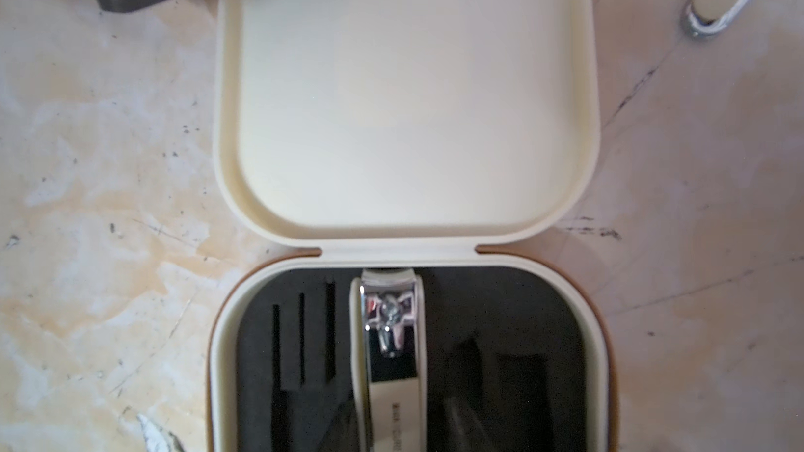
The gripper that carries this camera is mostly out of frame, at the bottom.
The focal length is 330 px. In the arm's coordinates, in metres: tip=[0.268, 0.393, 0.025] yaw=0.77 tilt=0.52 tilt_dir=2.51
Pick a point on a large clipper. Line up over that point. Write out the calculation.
Large clipper: pixel (392, 438)
Where the gripper would land: (399, 431)
Offset right in the picture ≈ -0.001 m
Offset up in the picture ≈ 0.001 m
Picture right, in the arm's axes = (cos(yaw), sin(yaw)) = (cos(0.77), sin(0.77)) = (0.718, 0.696)
Picture up, in the arm's axes = (-sin(yaw), cos(yaw)) = (-0.696, 0.718)
Move = offset right × picture right + offset up × picture up = -0.001 × (0.718, 0.696) + 0.001 × (-0.696, 0.718) = (-0.001, 0.000) m
Target = tip + move = (0.268, 0.393) + (-0.001, 0.000) = (0.267, 0.393) m
Length of the move = √((-0.001)² + 0.000²) = 0.001 m
Already lined up (within 0.02 m)? 0.001 < 0.02, so yes
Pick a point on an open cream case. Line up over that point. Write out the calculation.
Open cream case: pixel (227, 361)
Where the gripper would land: (399, 431)
Offset right in the picture ≈ -0.055 m
Offset up in the picture ≈ 0.015 m
Picture right, in the arm's axes = (cos(yaw), sin(yaw)) = (cos(0.77), sin(0.77)) = (0.718, 0.696)
Picture up, in the arm's axes = (-sin(yaw), cos(yaw)) = (-0.696, 0.718)
Move = offset right × picture right + offset up × picture up = -0.055 × (0.718, 0.696) + 0.015 × (-0.696, 0.718) = (-0.050, -0.028) m
Target = tip + move = (0.268, 0.393) + (-0.050, -0.028) = (0.218, 0.365) m
Length of the move = √((-0.050)² + (-0.028)²) = 0.057 m
Already lined up (within 0.02 m)? 0.057 ≥ 0.02, so no
